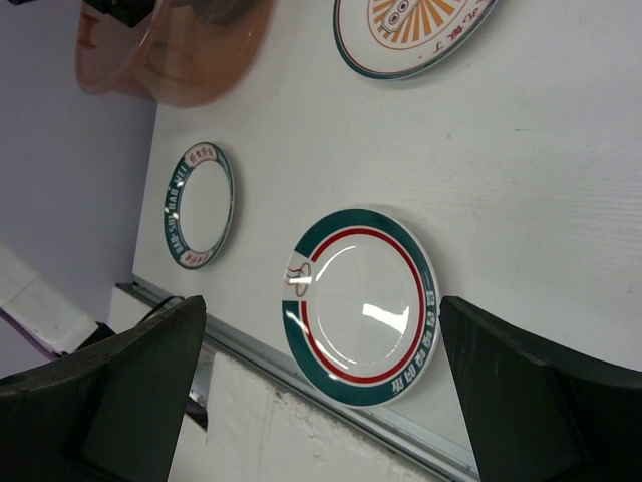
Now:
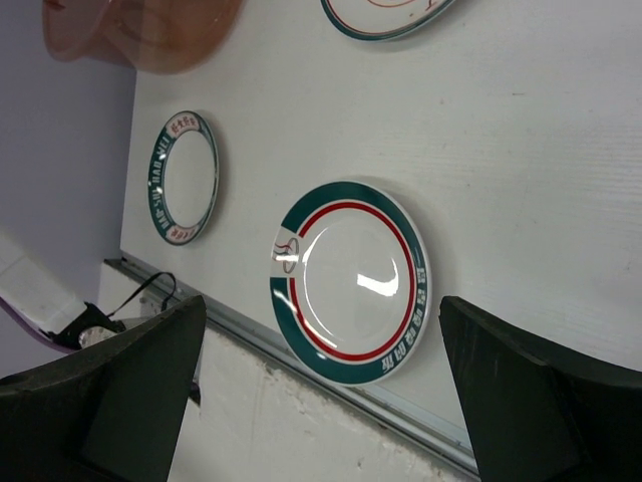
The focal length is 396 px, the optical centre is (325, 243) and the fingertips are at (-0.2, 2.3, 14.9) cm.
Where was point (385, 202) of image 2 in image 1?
[396, 228]
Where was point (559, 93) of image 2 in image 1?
[559, 129]
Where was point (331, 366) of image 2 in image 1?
[341, 387]
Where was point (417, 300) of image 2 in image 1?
[427, 322]
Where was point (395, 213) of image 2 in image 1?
[405, 238]
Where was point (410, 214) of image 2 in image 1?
[420, 239]
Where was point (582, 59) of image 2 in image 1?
[579, 98]
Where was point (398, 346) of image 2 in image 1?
[408, 368]
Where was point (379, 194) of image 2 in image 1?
[390, 220]
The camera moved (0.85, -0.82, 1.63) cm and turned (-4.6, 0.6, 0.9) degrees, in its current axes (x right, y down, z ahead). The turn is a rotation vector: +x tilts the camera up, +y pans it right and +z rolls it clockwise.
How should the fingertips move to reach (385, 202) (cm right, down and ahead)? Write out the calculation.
In image 1: (396, 228)
Lens distortion: small
Corrected for the turn = (396, 228) rotated by (4.6, -0.6, -0.9) degrees = (392, 195)
Shift in x = 392 - 385 = 7 px, too small to triangulate
Estimated depth: about 35.1 cm
Right of the camera = (x - centre x) * depth / focal length = (385 - 325) * 35.1 / 396 = 5.3 cm
Down from the camera = (y - centre y) * depth / focal length = (202 - 243) * 35.1 / 396 = -3.6 cm
From the fingertips = (right, down, depth) - fingertips = (5.3, -3.6, 35.1) - (-0.2, 2.3, 14.9) = (5.5, -5.9, 20.2) cm
Would the fingertips close on that exact spot? no
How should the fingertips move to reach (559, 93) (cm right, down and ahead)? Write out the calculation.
In image 1: (559, 129)
Lens distortion: small
Corrected for the turn = (559, 129) rotated by (4.6, -0.6, -0.9) degrees = (558, 91)
Shift in y = 91 - 93 = -2 px, too small to triangulate
Estimated depth: about 27.7 cm
Right of the camera: about 16.6 cm
Down from the camera: about -10.6 cm
From the fingertips = (right, down, depth) - fingertips = (16.6, -10.6, 27.7) - (-0.2, 2.3, 14.9) = (16.8, -12.9, 12.8) cm
Would the fingertips close on that exact spot? no
